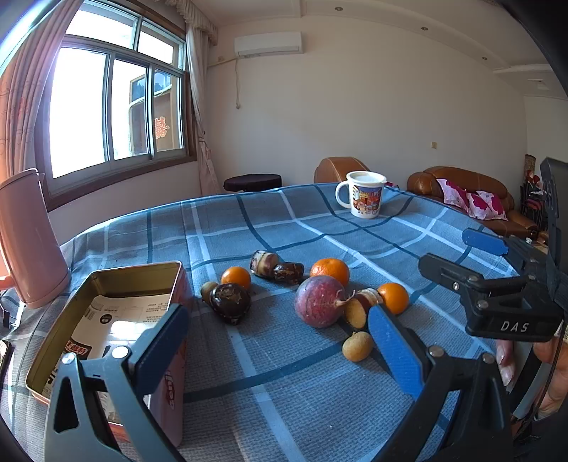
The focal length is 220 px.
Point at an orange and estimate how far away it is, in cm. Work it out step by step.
Position in the image: (326, 267)
Edge pixels: (313, 264), (349, 274)
Apparent size = √((349 − 313)² + (274 − 264)²) = 37 px
Actual size ≈ 4.5 cm
Distance from the camera = focal length × actual size ÷ apparent size = 220 × 4.5 ÷ 37 = 26.8 cm
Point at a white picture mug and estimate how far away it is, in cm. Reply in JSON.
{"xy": [365, 185], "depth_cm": 44.7}
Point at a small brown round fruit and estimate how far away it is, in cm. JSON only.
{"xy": [358, 347], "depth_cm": 15.7}
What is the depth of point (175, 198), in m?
1.872
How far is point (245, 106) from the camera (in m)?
2.200
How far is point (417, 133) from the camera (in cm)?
207.3
